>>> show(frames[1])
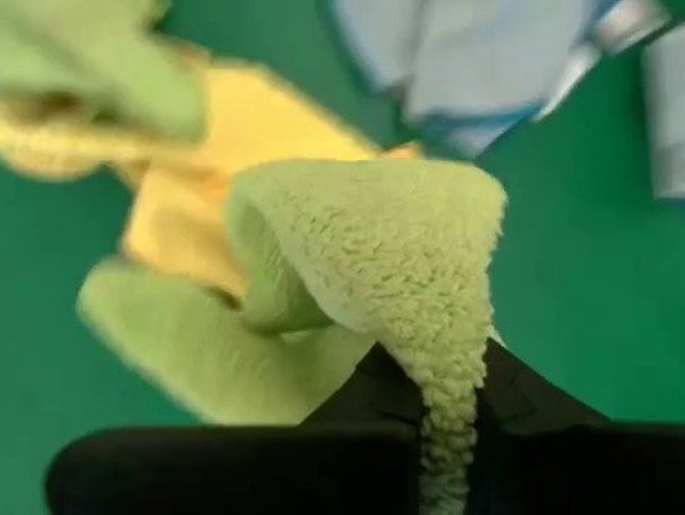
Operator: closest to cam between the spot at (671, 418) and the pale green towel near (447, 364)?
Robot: the pale green towel near (447, 364)
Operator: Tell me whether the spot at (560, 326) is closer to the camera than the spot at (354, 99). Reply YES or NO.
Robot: NO
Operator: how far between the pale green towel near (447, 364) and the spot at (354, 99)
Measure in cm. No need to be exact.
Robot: approx. 23 cm
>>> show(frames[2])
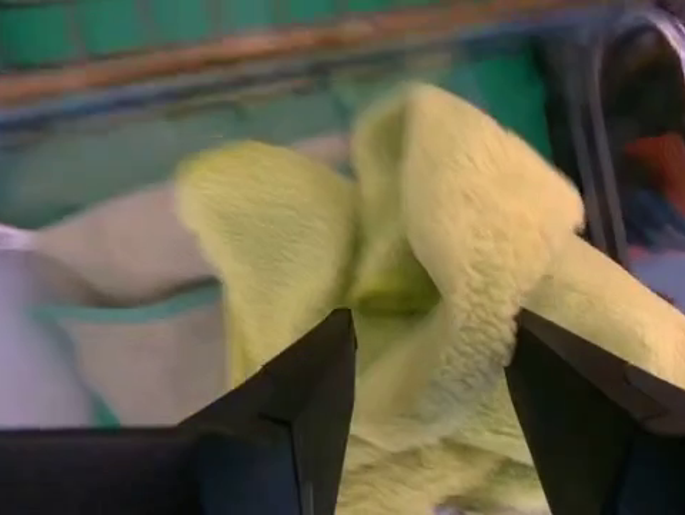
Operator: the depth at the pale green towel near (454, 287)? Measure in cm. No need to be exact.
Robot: approx. 9 cm
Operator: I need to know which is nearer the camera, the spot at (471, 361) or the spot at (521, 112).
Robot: the spot at (471, 361)
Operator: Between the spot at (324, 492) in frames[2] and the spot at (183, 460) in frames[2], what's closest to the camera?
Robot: the spot at (183, 460) in frames[2]
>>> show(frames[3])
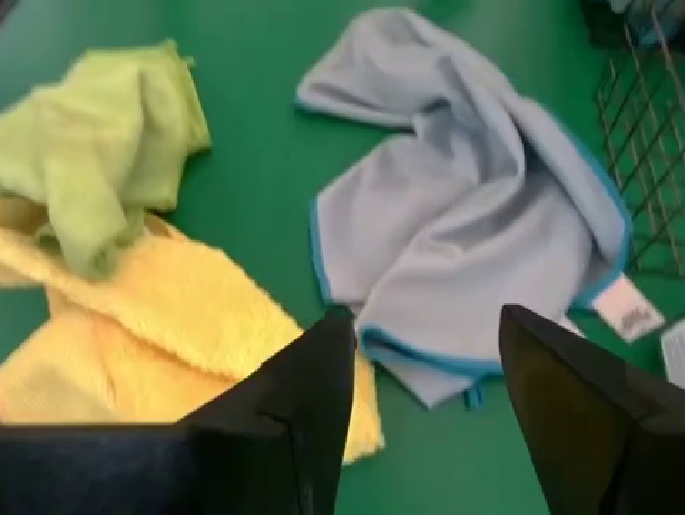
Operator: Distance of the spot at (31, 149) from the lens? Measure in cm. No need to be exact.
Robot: approx. 23 cm
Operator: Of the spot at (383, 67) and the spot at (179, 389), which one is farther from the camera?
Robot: the spot at (383, 67)
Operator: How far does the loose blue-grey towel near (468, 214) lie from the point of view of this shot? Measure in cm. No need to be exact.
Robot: approx. 27 cm
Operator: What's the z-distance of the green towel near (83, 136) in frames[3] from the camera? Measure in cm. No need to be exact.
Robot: approx. 23 cm
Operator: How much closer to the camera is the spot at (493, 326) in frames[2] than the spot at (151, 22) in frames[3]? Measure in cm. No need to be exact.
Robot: 31 cm
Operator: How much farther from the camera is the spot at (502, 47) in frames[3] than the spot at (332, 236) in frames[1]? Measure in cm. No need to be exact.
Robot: 30 cm
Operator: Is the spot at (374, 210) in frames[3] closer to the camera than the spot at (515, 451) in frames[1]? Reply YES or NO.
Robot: NO
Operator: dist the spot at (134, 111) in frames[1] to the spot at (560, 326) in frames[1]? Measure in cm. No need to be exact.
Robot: approx. 30 cm
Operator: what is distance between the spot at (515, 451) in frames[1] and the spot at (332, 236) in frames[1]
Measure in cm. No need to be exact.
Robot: approx. 5 cm
